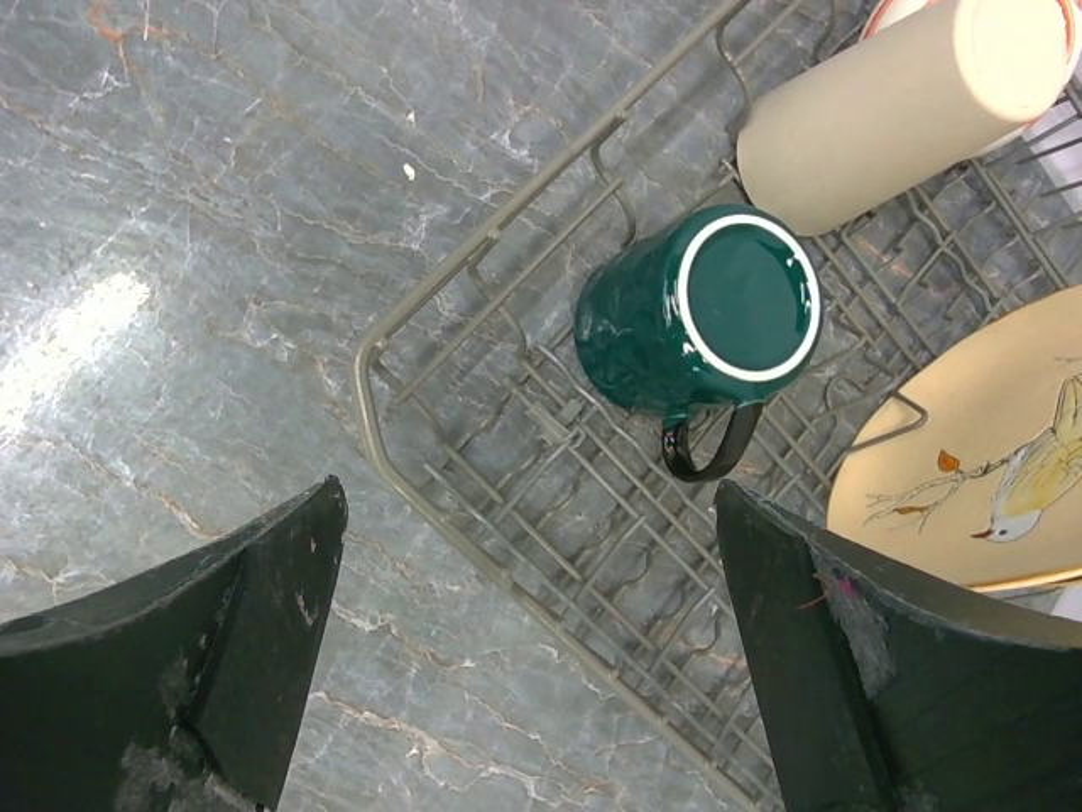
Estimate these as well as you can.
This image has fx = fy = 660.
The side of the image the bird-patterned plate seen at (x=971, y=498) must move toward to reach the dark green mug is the left.
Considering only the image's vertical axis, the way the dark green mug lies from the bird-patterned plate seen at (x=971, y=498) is up.
